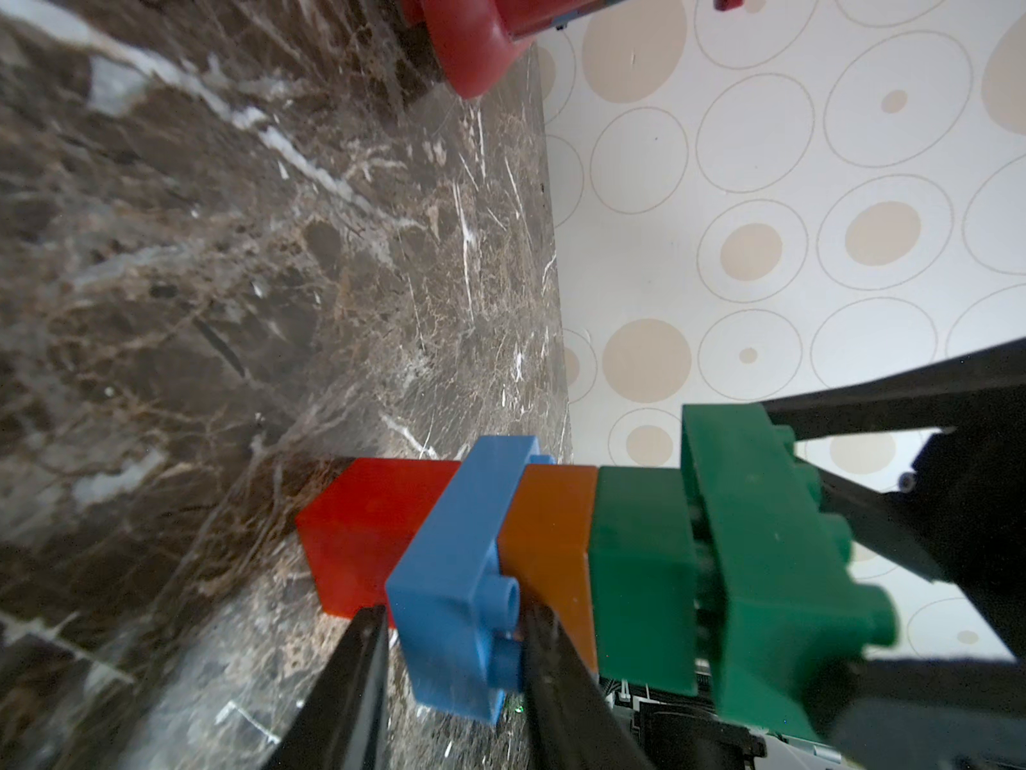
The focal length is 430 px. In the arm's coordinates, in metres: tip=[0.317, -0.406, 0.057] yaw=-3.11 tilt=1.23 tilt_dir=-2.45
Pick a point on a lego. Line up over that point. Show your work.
Lego: pixel (544, 536)
Spot straight below the gripper: (450, 629)
Error right in the picture ≈ 0.003 m
Error up in the picture ≈ 0.019 m
Picture right, in the arm's axes = (cos(yaw), sin(yaw)) = (cos(-3.11), sin(-3.11)) = (-1.000, -0.032)
Picture up, in the arm's axes = (-sin(yaw), cos(yaw)) = (0.032, -1.000)
Move = error right × picture right + error up × picture up = 0.003 × (-1.000, -0.032) + 0.019 × (0.032, -1.000) = (-0.002, -0.019) m
New position = tip + move = (0.317, -0.406) + (-0.002, -0.019) = (0.315, -0.425) m
Distance to move = √((-0.002)² + (-0.019)²) = 0.019 m
Lined up before the move (within 0.02 m)? 0.019 < 0.02, so yes
